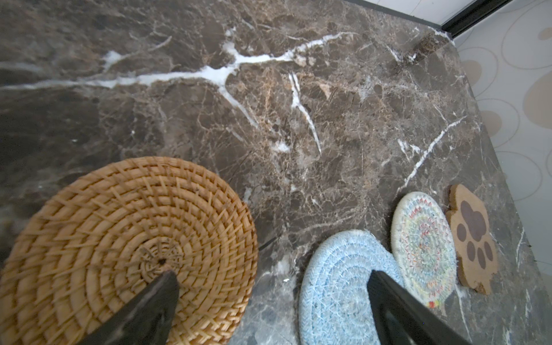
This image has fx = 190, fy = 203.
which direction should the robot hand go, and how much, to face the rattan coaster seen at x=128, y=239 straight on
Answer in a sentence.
70 mm to the left and 18 mm up should do it.
